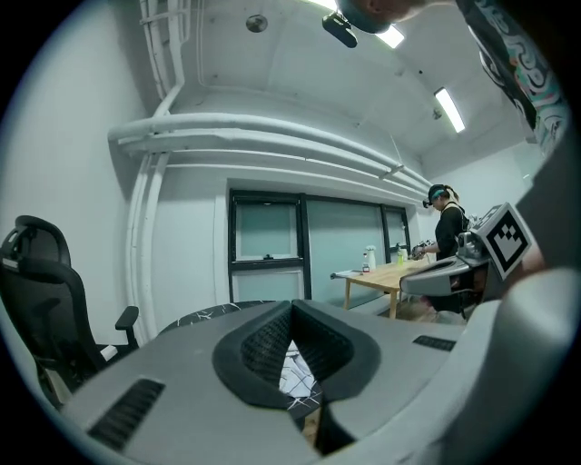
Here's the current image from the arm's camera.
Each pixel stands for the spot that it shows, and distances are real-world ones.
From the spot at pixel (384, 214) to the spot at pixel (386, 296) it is one hundred forty-six centimetres.
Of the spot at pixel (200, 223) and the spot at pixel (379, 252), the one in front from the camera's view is the spot at pixel (200, 223).
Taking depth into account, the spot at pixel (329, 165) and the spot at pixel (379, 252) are one hundred seventy centimetres apart.
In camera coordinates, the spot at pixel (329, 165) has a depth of one hundred fifty-two centimetres.
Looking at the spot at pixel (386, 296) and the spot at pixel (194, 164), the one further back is the spot at pixel (386, 296).
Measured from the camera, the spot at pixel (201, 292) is one hundred one centimetres away.
